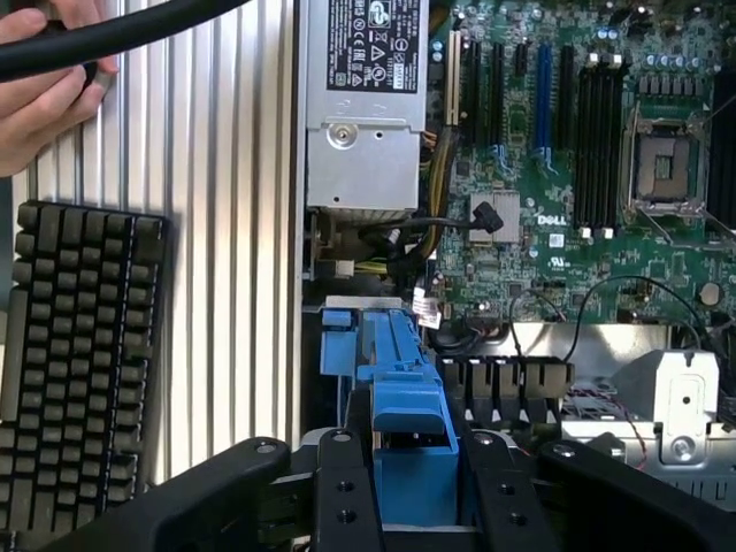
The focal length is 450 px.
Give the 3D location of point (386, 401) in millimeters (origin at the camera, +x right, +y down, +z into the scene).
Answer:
(5, 31, 118)

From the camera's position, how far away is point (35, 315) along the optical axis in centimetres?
38.2

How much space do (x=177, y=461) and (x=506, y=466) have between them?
41.5 centimetres

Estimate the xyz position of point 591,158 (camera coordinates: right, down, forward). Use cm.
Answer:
(20.0, -11.0, 40.2)

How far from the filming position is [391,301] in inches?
10.57

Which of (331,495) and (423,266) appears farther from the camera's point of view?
(423,266)

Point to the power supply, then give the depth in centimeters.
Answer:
(358, 162), 25.2 centimeters

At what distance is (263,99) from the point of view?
0.412m

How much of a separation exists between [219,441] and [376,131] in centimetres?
32.9

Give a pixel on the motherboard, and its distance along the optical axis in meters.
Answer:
(541, 174), 0.404 meters

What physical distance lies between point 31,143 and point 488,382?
425 millimetres

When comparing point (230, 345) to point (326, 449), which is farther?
point (230, 345)

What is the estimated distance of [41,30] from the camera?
34.8 cm

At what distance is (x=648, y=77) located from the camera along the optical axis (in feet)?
1.313

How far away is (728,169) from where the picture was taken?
1.336 feet

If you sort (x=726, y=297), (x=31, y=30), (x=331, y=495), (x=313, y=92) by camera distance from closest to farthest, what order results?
(x=331, y=495)
(x=313, y=92)
(x=31, y=30)
(x=726, y=297)

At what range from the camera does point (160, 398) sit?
1.393ft

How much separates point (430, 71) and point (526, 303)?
221 mm

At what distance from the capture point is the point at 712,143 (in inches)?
15.99

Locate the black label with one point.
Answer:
(370, 44)
